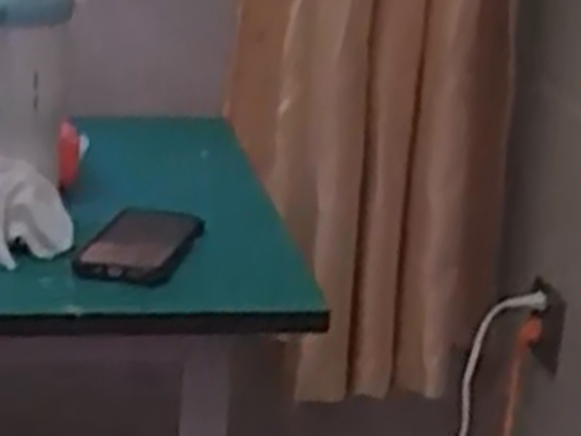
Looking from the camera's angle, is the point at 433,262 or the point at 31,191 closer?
the point at 31,191

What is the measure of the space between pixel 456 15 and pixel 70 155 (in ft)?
1.69

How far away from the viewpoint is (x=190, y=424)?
1.05 meters

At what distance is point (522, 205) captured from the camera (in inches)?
63.75

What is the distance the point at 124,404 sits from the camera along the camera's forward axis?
1691 millimetres

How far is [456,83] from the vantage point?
5.134ft

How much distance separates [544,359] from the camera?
1589mm

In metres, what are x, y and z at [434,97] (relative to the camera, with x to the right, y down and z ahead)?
(0.172, -0.144, 1.552)

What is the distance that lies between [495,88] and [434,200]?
0.511 ft

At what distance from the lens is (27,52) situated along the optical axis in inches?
42.99

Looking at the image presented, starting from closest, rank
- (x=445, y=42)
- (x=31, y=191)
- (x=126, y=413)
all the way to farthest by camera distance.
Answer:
(x=31, y=191)
(x=445, y=42)
(x=126, y=413)

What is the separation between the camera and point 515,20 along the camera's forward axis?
1.61 m

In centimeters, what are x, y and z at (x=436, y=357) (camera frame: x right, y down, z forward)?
(18.2, 17.6, 162.2)

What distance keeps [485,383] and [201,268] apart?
0.48 metres

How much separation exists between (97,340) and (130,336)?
0.099 feet

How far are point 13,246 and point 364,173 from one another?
624 mm

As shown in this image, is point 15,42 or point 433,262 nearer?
point 15,42

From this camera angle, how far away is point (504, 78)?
162.1 cm

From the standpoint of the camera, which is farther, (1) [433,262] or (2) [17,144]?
(1) [433,262]

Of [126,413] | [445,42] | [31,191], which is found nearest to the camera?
[31,191]

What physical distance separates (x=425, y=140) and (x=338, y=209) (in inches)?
5.57

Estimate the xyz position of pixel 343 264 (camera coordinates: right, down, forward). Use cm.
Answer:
(6.7, 6.0, 164.3)

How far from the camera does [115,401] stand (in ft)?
5.51
